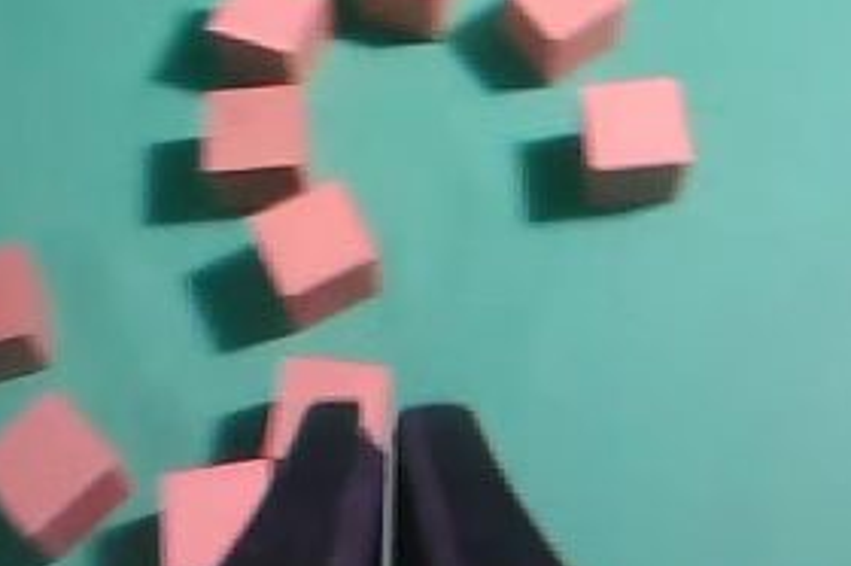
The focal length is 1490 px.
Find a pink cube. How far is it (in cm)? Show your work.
Location: (50, 470)
Edges: (6, 426), (96, 525)
Size in the image = sqrt((96 - 6)**2 + (525 - 426)**2) = 134 px
Actual size ~ 3.9 cm
Depth = focal length * actual size / size in the image = 1490 * 3.9 / 134 = 43.4 cm
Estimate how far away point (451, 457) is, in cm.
10.4
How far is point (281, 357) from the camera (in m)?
0.464
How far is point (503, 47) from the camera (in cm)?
51.9
